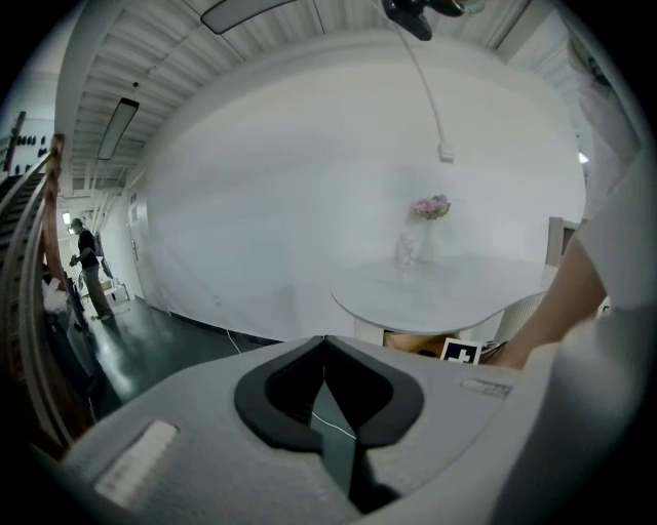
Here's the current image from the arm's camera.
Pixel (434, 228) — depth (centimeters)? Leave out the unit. 71.7
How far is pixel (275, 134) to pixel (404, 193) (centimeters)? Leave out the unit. 83.0
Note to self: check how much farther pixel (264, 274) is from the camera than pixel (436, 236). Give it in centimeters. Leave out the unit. 26.4
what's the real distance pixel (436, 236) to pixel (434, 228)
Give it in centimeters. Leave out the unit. 4.6
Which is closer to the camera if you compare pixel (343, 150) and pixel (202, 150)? pixel (343, 150)
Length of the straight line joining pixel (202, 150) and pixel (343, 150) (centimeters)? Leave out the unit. 112.7
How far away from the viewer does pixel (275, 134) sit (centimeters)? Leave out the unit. 76.3
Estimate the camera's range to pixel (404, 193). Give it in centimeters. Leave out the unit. 71.2
